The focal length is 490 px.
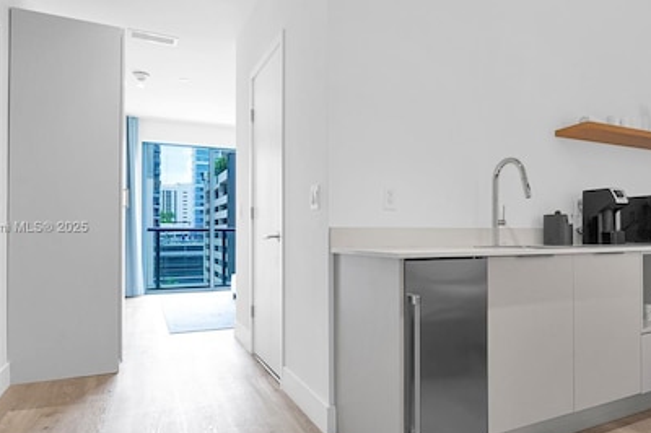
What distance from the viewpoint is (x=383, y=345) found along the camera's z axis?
174 centimetres

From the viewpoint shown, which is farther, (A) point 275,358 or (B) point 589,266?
(A) point 275,358

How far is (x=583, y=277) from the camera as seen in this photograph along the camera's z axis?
1.97 m

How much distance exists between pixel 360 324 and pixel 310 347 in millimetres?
592

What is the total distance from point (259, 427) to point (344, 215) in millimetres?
1056

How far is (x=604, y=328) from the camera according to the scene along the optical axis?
2.02 metres

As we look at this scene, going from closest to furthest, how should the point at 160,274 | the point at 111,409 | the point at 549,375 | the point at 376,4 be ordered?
the point at 549,375 → the point at 376,4 → the point at 111,409 → the point at 160,274

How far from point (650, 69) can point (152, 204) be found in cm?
690

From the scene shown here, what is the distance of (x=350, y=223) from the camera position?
2209mm

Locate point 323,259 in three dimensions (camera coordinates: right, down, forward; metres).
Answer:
(0.00, 0.20, 2.26)

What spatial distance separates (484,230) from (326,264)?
86 cm

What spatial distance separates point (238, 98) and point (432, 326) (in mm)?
3214

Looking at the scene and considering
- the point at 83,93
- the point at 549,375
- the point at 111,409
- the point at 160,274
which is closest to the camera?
the point at 549,375

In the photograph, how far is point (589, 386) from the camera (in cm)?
198

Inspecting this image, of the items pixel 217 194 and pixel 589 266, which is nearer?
pixel 589 266

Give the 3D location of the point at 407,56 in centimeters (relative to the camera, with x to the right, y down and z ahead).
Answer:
(40, -76, 233)

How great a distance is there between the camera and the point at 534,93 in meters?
2.66

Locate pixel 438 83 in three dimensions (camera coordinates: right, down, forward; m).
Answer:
(0.56, -0.65, 2.39)

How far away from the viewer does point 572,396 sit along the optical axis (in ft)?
6.37

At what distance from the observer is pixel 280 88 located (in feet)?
9.69

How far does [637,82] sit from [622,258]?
1645 millimetres

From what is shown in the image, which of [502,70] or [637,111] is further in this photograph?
[637,111]

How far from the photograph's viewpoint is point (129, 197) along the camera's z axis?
7.23 m
